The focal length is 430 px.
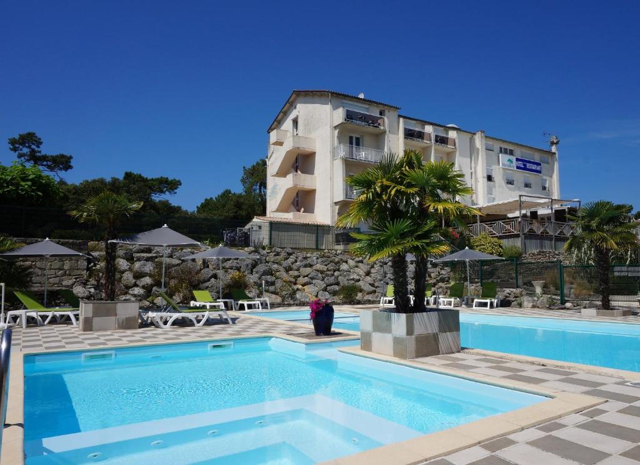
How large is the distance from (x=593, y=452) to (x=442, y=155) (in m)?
32.8

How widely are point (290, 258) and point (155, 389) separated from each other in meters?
15.3

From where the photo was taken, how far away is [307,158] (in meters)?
30.8

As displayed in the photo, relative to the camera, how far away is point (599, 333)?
1091cm

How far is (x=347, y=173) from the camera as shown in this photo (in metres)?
28.8

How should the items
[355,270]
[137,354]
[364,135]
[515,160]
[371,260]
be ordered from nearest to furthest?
[371,260] < [137,354] < [355,270] < [364,135] < [515,160]

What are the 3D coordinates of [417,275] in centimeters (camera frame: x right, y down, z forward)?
(156, 69, 698)

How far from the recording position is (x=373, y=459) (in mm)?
2916

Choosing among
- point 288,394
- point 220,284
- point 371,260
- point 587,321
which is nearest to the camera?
point 288,394

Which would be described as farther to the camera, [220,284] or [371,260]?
[220,284]

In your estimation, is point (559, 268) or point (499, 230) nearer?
point (559, 268)

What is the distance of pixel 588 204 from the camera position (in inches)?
545

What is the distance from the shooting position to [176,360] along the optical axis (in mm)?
7957

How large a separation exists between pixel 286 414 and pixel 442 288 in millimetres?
18236

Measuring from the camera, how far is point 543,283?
18.5 metres

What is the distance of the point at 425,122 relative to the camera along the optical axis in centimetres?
3275

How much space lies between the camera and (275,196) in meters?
31.8

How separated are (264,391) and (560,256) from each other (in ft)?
75.7

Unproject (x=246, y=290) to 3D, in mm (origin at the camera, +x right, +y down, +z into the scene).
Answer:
(-3200, 2533, 18953)

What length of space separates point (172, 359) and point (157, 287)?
10120mm

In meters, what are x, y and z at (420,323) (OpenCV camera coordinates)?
(1.55, 1.40, 6.69)

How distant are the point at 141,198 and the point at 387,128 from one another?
72.2 feet

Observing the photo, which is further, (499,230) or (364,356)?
(499,230)
